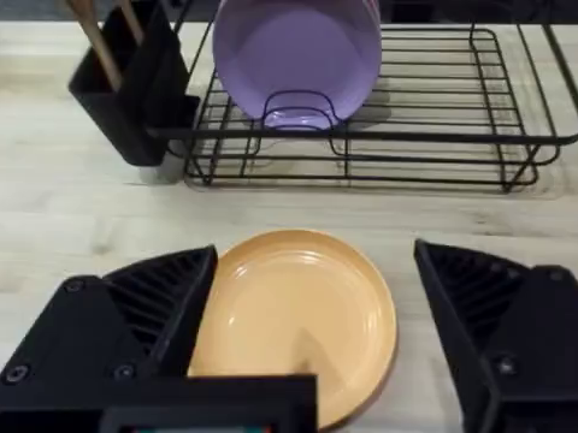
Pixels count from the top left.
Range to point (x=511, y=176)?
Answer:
Approximately 45.5 cm.
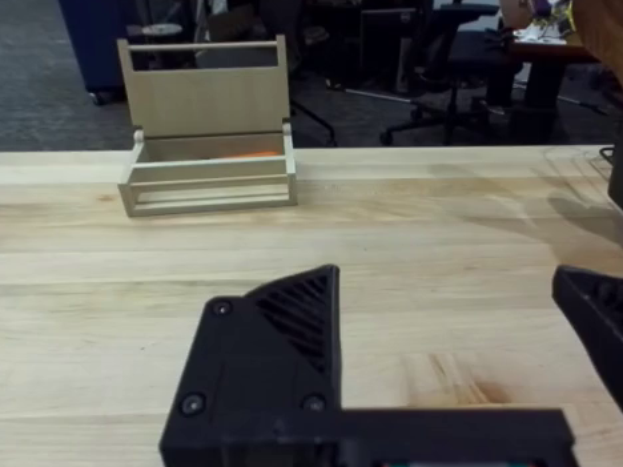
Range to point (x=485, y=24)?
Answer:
Approximately 219.7 cm.
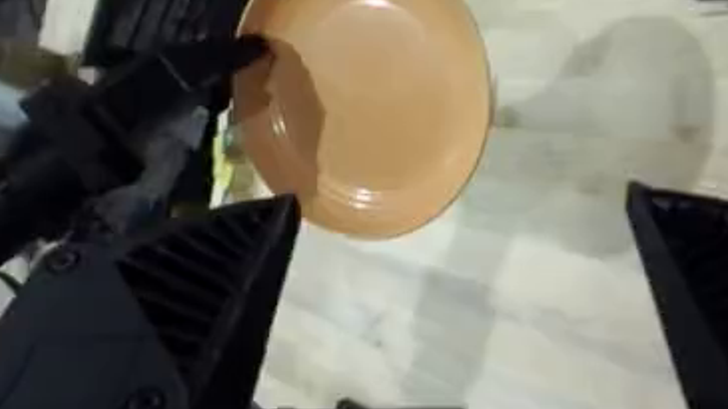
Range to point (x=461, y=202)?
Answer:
Approximately 66.3 cm.
